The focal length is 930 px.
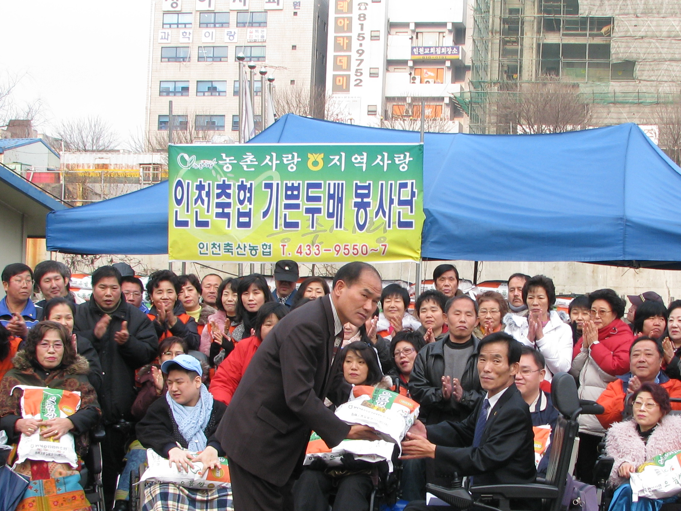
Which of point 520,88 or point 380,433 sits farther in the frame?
point 520,88

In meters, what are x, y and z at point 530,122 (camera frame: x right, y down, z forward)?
(8.96, -6.26, 43.59)

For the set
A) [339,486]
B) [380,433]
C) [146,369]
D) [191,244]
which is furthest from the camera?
[191,244]

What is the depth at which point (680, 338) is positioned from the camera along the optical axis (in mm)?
6588

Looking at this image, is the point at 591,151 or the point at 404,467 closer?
the point at 404,467

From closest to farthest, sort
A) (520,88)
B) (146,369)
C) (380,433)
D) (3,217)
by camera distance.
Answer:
(380,433), (146,369), (3,217), (520,88)

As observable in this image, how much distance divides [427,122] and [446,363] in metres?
68.7

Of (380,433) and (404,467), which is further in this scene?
(404,467)

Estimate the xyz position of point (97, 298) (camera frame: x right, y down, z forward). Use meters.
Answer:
(-1.81, 0.33, 7.13)

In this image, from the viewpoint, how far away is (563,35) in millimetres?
58909

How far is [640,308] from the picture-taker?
692 cm

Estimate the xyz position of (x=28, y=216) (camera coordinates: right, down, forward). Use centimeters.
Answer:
(-380, -46, 1179)

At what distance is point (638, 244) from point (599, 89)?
2015 inches

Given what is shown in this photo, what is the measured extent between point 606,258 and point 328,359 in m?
3.48

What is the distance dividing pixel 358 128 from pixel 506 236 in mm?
2947

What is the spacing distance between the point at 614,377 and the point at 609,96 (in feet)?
172

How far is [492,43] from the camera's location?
6006cm

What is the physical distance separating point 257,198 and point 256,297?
2.89 ft

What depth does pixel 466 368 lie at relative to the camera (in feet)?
20.0

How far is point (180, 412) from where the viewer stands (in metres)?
6.29

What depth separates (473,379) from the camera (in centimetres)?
596

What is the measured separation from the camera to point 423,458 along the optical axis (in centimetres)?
564

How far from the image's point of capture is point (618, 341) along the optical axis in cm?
661
